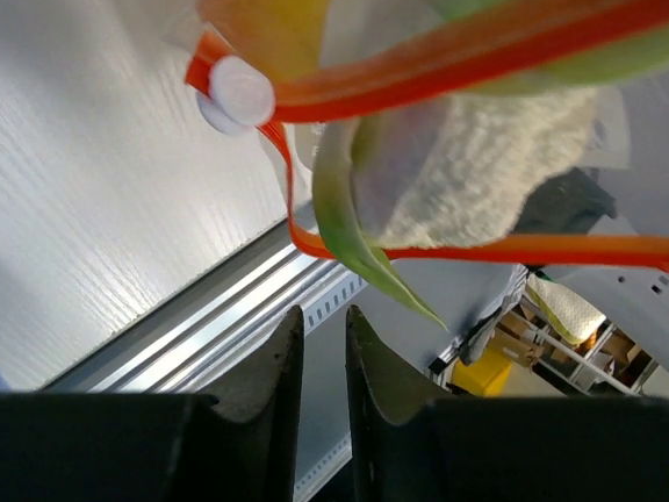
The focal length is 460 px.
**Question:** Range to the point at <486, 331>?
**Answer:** 86.4 cm

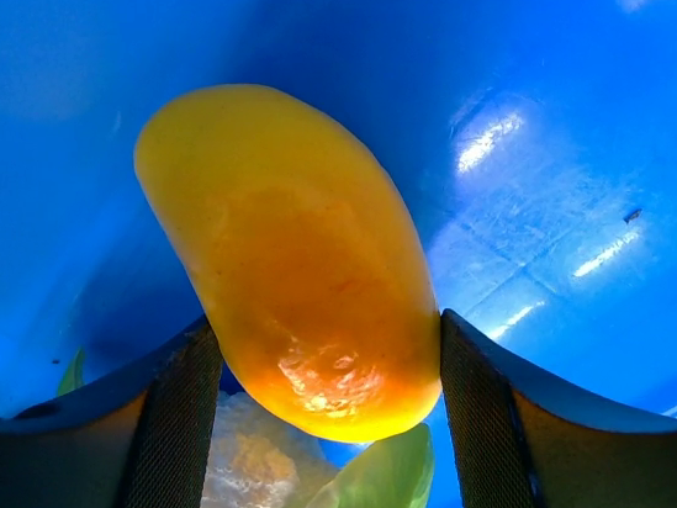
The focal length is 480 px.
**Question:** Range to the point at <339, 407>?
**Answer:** 12.1 cm

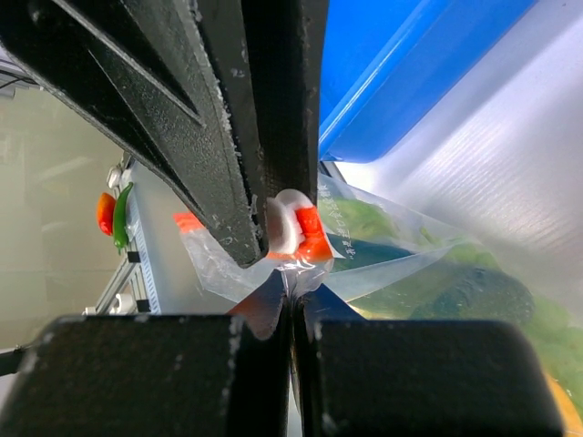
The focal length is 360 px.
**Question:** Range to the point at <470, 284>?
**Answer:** 27.2 cm

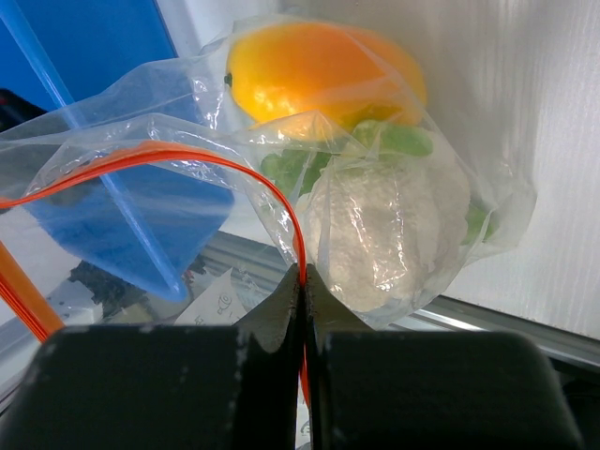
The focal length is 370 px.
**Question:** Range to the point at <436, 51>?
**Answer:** 21.8 cm

